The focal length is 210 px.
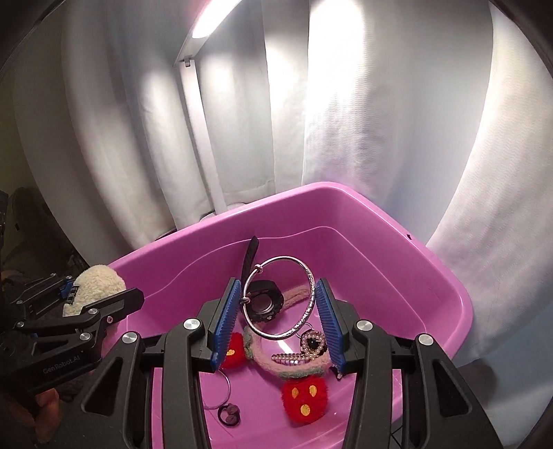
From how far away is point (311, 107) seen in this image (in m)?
0.224

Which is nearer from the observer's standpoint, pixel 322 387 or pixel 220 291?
pixel 322 387

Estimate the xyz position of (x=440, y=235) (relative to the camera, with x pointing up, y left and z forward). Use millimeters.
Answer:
(-1, -153, 159)

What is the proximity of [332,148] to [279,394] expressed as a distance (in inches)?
13.18

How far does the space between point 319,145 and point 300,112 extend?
0.376 ft

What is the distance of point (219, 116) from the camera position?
0.353 m

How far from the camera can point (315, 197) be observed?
268mm

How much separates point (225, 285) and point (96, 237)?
0.432 m

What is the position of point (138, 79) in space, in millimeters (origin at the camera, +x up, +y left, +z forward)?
(272, 246, 234)

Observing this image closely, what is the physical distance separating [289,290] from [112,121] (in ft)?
1.601

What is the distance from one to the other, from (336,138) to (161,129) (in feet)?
0.992

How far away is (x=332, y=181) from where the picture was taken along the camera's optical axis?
271 mm

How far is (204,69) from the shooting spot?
0.916ft

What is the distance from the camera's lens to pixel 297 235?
29.6cm

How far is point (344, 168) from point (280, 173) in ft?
0.621

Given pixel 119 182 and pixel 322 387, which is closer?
pixel 322 387

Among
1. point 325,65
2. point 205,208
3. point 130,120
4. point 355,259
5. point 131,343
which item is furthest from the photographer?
point 205,208

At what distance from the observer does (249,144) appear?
427mm

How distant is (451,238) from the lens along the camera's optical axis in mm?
141

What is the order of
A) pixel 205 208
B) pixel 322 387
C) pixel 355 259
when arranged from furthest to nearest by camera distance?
pixel 205 208 > pixel 355 259 > pixel 322 387

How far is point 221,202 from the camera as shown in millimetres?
484

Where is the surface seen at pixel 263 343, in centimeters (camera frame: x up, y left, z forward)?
(-16.8, 2.3, 29.8)

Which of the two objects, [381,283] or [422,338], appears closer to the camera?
[422,338]
